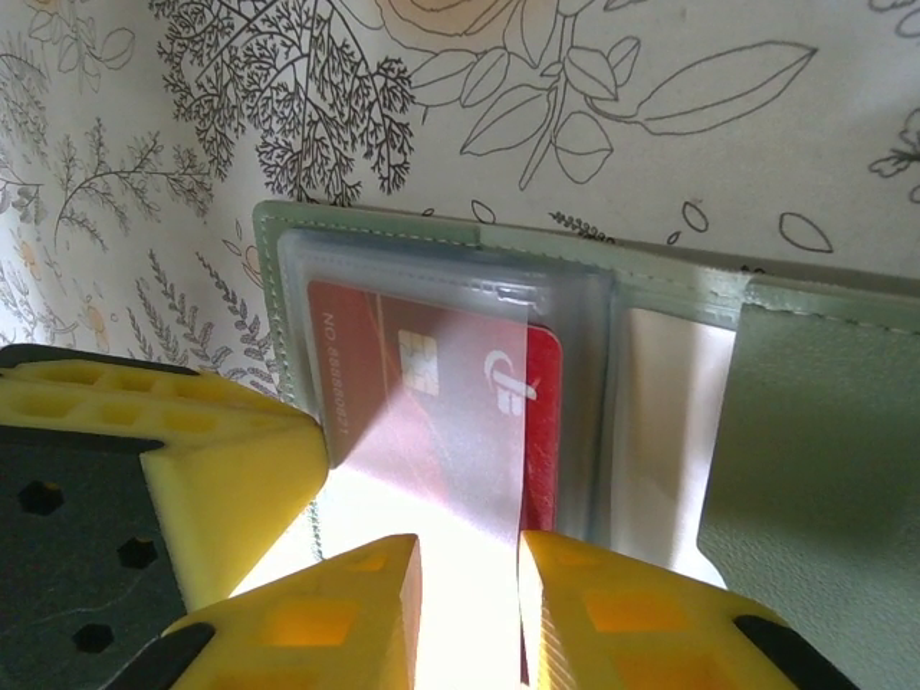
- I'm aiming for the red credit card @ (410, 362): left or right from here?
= left
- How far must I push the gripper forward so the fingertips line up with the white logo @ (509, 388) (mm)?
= 9
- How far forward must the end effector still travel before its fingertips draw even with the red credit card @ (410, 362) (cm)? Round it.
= 2
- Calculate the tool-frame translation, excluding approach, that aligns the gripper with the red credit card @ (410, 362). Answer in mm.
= 11 left, 25 up
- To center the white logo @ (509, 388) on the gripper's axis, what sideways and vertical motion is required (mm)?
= 6 right, 27 up
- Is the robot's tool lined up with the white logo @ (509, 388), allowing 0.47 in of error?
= No
